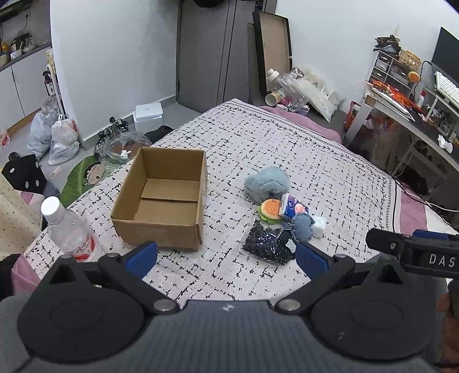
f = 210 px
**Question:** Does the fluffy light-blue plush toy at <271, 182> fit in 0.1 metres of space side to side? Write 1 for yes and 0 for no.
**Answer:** 1

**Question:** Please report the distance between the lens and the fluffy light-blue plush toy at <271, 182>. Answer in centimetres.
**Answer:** 43.6

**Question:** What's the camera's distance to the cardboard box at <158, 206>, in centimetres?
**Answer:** 45.2

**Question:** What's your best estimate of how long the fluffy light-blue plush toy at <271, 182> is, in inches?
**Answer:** 3.9

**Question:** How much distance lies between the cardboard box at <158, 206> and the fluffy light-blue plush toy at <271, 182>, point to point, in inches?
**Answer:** 9.8

